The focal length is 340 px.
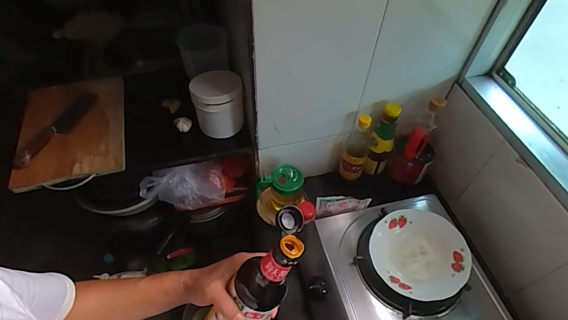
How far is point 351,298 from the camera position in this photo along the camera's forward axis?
73.7 centimetres

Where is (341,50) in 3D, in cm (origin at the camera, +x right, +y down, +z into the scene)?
(12.7, -23.9, 75.5)

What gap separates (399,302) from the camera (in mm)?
697

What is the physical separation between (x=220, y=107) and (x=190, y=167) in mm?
264

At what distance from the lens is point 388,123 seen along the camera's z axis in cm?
86.5

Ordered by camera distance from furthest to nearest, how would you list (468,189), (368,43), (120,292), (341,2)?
1. (468,189)
2. (368,43)
3. (341,2)
4. (120,292)

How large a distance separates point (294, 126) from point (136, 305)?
0.563 meters

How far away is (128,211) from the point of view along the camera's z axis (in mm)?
1032

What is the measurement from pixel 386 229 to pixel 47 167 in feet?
2.710

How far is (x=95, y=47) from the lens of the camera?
129.6 cm

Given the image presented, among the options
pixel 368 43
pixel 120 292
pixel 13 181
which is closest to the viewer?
pixel 120 292

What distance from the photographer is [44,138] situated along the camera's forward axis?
90.3 centimetres

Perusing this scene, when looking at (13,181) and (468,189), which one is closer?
(13,181)

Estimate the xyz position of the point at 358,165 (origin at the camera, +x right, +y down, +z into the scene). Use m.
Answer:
(0.202, 0.014, 0.932)

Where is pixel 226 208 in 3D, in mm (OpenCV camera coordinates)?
(-196, 165, 1172)

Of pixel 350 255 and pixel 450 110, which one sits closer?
pixel 350 255

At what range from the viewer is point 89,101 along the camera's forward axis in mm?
1006

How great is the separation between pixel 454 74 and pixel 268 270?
0.716 meters

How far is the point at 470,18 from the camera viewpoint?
2.396ft

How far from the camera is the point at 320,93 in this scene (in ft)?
2.792

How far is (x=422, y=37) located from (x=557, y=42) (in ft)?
0.906

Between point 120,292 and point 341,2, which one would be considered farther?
point 341,2

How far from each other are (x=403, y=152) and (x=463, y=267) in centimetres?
31.7
